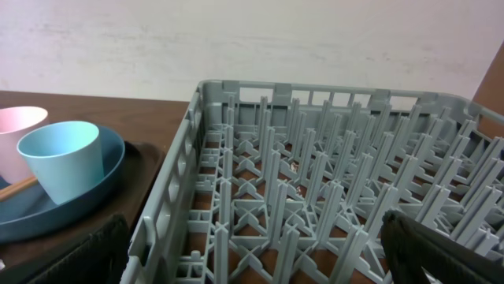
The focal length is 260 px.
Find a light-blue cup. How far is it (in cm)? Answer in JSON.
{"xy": [74, 176], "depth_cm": 27.7}
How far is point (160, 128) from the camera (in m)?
0.49
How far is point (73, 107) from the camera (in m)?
0.55
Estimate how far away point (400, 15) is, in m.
0.51
